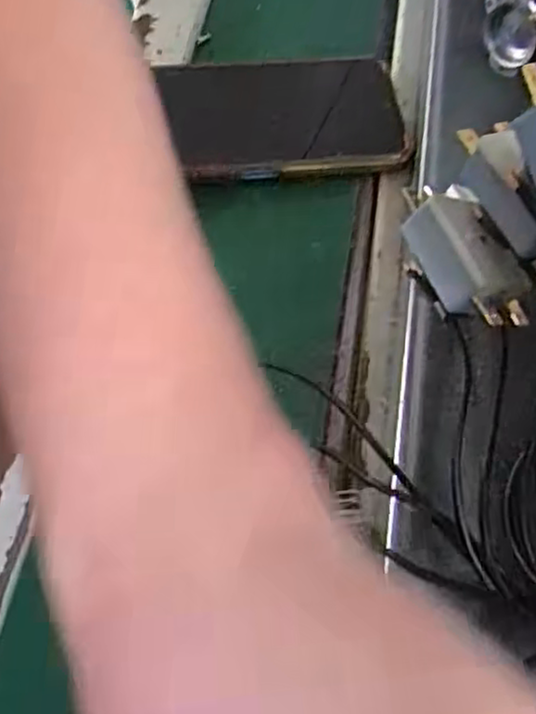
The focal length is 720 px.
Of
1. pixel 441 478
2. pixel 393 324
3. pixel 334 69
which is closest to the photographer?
pixel 441 478

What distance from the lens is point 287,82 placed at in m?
0.376

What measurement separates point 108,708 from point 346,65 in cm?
33.8

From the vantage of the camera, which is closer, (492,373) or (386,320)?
(492,373)

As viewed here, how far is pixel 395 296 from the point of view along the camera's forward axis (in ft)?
1.055

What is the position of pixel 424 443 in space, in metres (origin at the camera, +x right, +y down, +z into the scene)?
(0.054, 0.030, 0.254)

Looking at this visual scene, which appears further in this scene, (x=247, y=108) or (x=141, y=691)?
(x=247, y=108)

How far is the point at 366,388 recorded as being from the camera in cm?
30.3

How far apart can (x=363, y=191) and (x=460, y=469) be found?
16.4cm

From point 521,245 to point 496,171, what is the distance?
0.025 meters

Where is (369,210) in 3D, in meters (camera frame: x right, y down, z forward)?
(0.049, -0.071, 0.347)

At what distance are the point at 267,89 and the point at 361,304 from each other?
0.455ft

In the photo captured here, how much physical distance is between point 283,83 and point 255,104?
0.018 m

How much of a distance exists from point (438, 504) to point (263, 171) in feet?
0.603

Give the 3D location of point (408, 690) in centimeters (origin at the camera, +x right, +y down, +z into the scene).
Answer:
(2.4, 5.7, 12.6)

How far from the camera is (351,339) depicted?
1.026 feet

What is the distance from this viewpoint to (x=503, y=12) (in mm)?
333

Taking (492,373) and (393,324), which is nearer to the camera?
(492,373)

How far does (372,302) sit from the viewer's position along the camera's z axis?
32.3 centimetres

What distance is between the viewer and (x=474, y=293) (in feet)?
0.776

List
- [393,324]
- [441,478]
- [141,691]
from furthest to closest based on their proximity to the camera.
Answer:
1. [393,324]
2. [441,478]
3. [141,691]

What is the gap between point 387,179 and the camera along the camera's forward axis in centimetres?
35.5

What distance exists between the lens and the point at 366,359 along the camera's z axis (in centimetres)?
30.7
